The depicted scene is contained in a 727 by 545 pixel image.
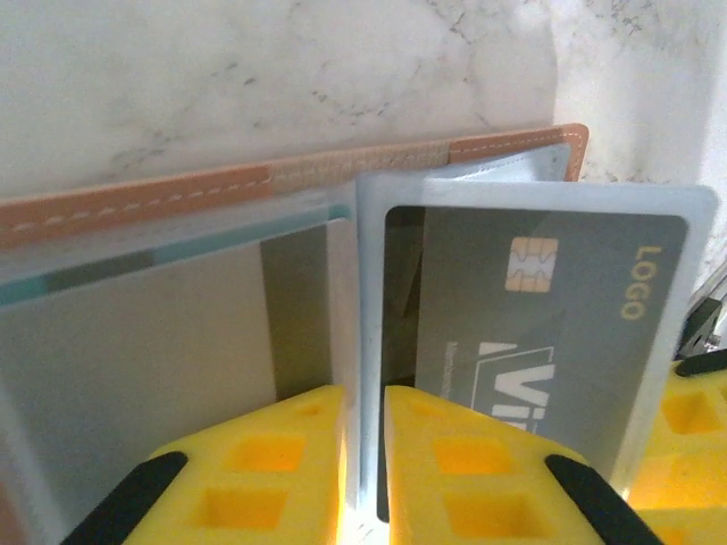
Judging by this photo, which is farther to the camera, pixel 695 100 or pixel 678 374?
pixel 695 100

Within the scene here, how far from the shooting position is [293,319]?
78mm

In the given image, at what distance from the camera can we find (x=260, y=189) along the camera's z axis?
0.076 meters

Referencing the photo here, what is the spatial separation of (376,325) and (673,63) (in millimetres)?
162

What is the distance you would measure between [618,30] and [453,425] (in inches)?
5.17

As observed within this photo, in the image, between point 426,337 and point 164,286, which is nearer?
point 164,286

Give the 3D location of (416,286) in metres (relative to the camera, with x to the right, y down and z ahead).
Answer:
(0.011, 0.003, 0.090)

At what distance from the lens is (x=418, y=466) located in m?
0.061

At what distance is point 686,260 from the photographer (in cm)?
7.9

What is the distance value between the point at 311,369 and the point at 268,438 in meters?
0.017

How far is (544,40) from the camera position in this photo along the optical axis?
11.3cm

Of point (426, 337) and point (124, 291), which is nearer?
point (124, 291)

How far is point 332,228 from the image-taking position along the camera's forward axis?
80 mm

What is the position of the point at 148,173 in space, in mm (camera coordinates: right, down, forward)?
(-31, -14, 65)

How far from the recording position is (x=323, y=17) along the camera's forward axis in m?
0.074

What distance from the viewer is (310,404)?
8.0cm

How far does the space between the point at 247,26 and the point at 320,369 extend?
6.0 cm
